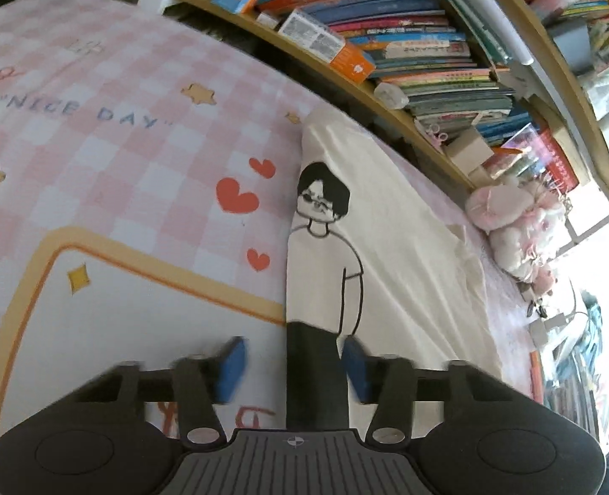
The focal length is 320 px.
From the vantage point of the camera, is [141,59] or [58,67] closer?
[58,67]

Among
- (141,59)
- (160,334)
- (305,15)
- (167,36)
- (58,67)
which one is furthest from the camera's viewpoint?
(305,15)

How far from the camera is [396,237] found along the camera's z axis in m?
0.279

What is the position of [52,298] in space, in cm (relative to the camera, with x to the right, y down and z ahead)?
(-12.1, 2.3, 11.5)

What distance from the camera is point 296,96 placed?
36.8 centimetres

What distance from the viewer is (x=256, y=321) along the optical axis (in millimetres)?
178

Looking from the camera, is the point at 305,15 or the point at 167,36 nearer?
the point at 167,36

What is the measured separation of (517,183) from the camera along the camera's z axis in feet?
1.596

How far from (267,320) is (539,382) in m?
0.499

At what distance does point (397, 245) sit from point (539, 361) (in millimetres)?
414

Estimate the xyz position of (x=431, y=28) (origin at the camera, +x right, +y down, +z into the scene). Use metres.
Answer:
(0.194, -0.339, 0.372)

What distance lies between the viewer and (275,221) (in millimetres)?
229

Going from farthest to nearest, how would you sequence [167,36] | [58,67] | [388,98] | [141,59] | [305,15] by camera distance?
1. [388,98]
2. [305,15]
3. [167,36]
4. [141,59]
5. [58,67]

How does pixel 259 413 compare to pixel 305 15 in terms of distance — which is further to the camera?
pixel 305 15

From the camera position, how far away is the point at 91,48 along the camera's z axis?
212 mm

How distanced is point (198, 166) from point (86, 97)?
4.53 inches

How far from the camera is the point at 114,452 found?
4.6cm

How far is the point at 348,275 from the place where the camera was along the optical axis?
0.722 ft

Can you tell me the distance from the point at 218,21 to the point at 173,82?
9.46 inches

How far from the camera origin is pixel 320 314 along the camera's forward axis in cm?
19.5

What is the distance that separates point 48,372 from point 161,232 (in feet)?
0.333

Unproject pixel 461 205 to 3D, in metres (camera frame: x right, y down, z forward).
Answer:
(0.299, -0.084, 0.552)

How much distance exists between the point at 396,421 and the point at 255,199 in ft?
0.632
